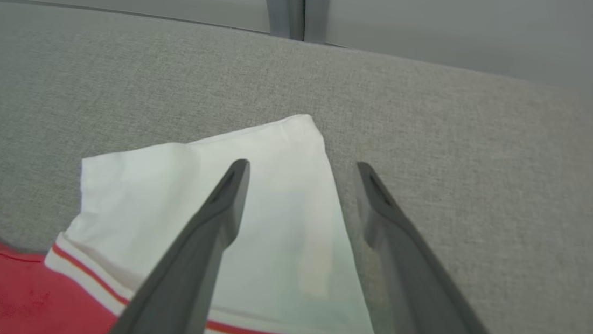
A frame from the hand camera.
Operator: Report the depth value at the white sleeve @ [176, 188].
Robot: 14 centimeters
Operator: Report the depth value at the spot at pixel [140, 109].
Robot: 17 centimeters
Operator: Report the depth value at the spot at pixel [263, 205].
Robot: 15 centimeters
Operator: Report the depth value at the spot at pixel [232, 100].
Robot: 17 centimeters
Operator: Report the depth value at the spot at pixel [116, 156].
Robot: 15 centimeters
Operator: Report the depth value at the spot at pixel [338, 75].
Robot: 18 centimeters
